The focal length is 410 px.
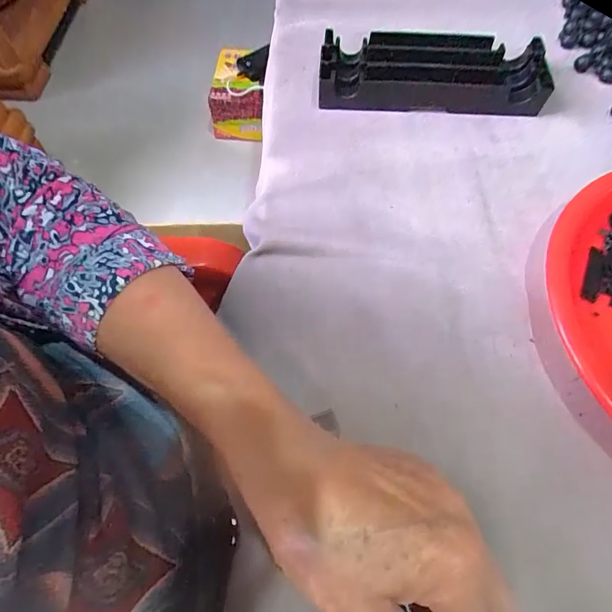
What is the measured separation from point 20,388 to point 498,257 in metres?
0.306

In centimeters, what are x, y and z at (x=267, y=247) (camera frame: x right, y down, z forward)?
(-2.8, -4.3, 30.4)

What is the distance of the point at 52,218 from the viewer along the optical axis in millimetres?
222

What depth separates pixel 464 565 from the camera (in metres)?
0.152

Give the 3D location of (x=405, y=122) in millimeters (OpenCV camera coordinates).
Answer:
(89, -165, 372)

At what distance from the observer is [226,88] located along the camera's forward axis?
1.040 meters

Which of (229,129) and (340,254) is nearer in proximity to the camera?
(340,254)

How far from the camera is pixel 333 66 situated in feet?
1.206

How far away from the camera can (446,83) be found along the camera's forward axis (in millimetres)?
366

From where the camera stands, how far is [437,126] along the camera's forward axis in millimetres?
368

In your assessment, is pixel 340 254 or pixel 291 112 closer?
pixel 340 254

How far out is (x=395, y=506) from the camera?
0.529ft

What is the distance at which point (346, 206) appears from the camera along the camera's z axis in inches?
12.59

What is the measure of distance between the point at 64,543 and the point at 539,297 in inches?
12.05

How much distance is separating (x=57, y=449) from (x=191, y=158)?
1.260 meters

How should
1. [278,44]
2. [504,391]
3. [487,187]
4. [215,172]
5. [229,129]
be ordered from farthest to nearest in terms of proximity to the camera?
[215,172], [229,129], [278,44], [487,187], [504,391]

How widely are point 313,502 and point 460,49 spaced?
0.397 m

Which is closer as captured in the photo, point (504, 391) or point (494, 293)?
point (504, 391)

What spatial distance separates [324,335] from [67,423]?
15.5cm

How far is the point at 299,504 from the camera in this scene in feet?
0.513

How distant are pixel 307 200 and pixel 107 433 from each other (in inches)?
8.37

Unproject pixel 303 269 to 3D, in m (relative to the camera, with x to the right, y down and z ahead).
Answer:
(-0.002, -0.026, 0.294)

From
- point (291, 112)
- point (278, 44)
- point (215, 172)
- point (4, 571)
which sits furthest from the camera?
point (215, 172)
